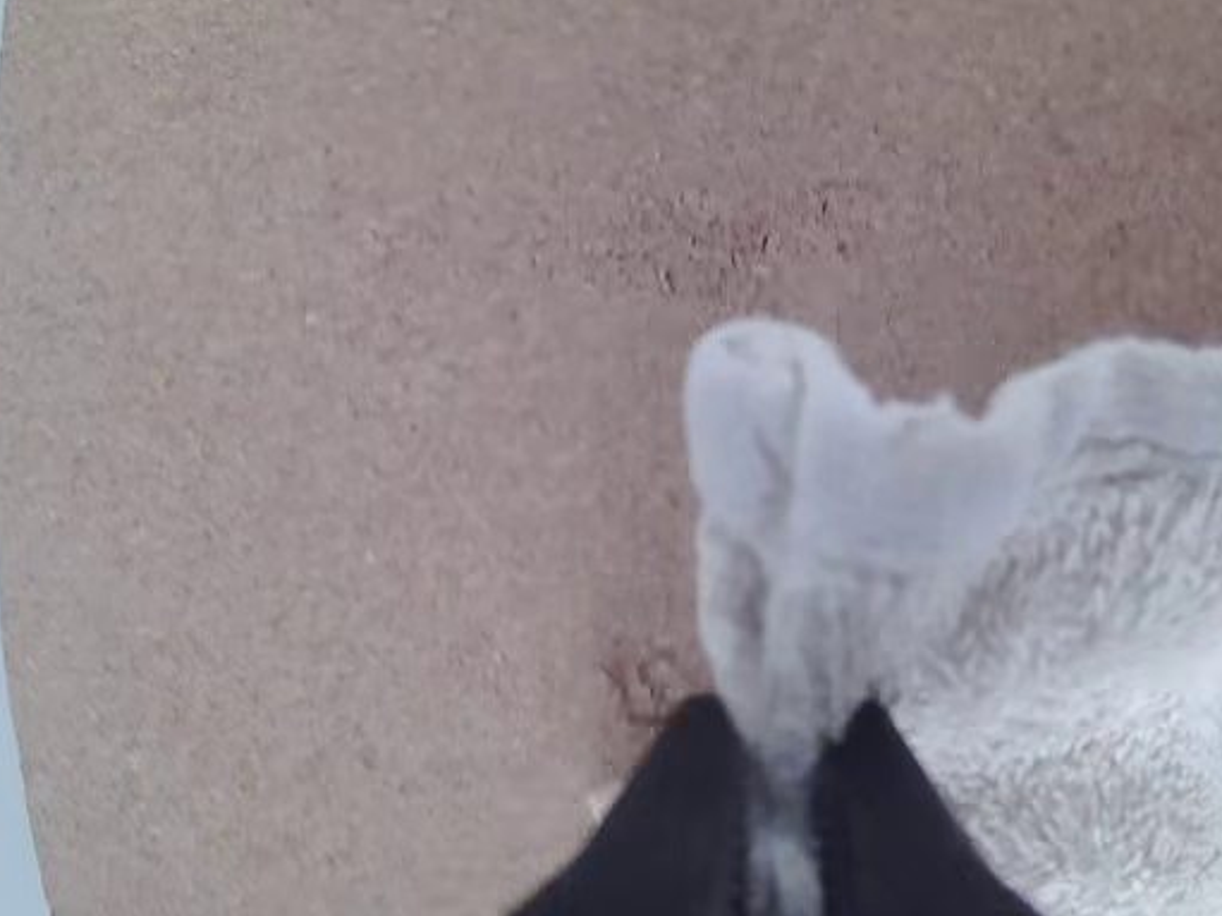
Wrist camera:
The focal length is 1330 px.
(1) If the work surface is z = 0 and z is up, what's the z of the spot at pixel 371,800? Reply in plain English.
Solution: Its height is 0mm.
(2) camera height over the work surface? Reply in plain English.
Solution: The camera is at 200mm.
